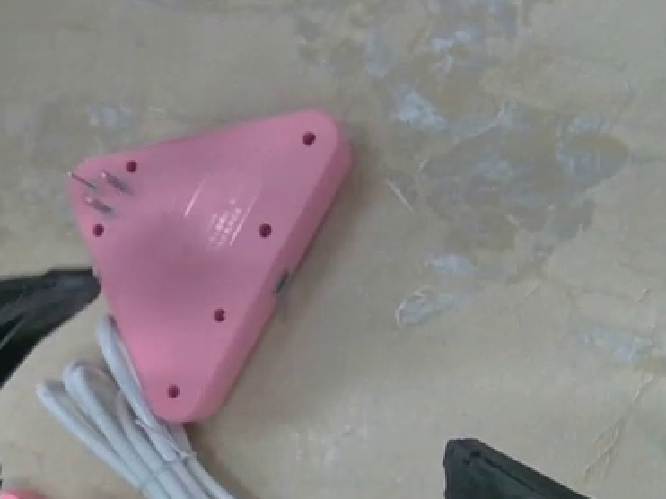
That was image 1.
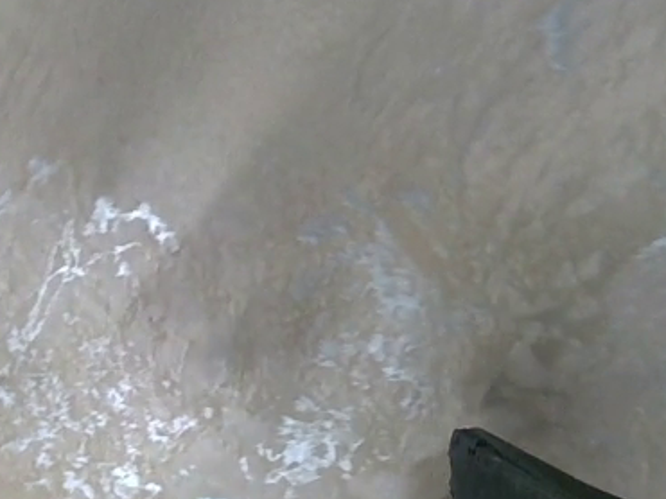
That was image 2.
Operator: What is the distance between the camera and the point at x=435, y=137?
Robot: 15.3 centimetres.
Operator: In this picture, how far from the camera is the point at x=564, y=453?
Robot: 15.7 centimetres.
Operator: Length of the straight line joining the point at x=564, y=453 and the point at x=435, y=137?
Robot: 6.7 centimetres.
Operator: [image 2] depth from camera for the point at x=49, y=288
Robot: 17.6 centimetres.
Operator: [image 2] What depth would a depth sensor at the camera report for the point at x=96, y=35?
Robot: 16.3 centimetres.
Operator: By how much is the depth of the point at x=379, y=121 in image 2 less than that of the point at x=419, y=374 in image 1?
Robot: 19.0 centimetres.
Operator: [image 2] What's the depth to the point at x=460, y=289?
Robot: 15.6 centimetres.
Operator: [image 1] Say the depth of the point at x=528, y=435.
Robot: 32.8 centimetres.
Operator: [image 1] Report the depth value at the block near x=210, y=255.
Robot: 34.7 centimetres.
